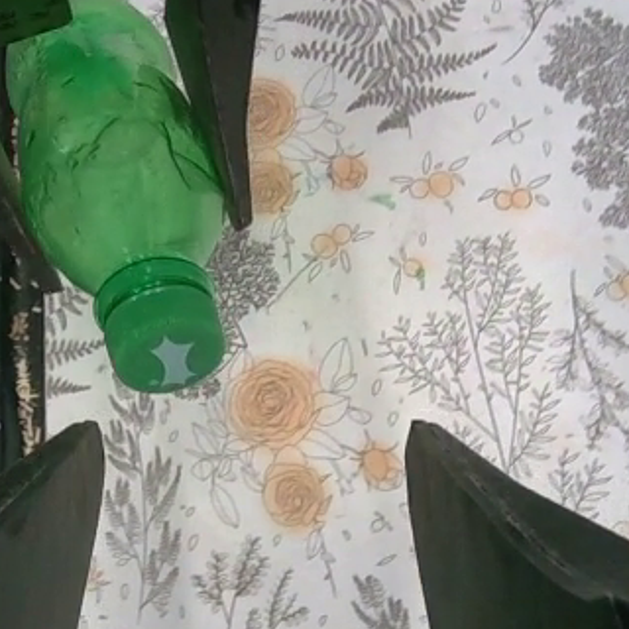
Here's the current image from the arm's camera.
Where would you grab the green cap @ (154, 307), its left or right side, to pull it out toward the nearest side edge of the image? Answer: Left.
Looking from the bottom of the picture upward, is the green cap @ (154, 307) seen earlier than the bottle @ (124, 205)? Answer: Yes.
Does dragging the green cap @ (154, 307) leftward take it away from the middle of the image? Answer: Yes.
